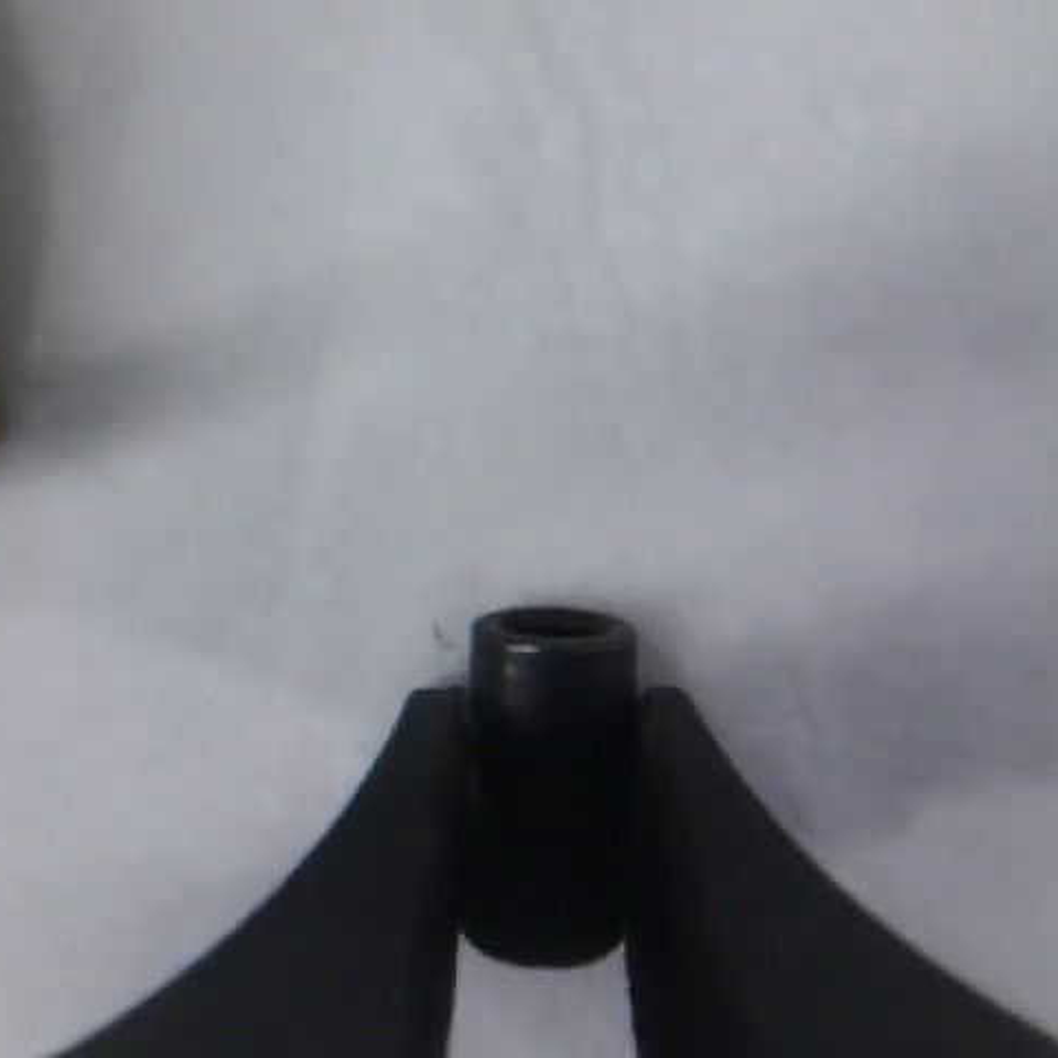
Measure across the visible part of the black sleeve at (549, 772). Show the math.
Physical size ≈ 3.6 cm
Edges: (544, 966), (554, 607)
Size in pixels = √((554 - 544)² + (966 - 607)²) = 359 px
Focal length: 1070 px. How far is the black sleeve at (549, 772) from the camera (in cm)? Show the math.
Distance from the camera = focal length × physical size / size in pixels = 1070 × 3.6 / 359 = 10.7 cm
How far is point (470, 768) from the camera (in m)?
0.108
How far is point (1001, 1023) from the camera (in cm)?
6.3
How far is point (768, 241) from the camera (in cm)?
12.3
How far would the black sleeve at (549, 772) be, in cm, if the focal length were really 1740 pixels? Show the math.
Distance from the camera = focal length × physical size / size in pixels = 1740 × 3.6 / 359 = 17.4 cm
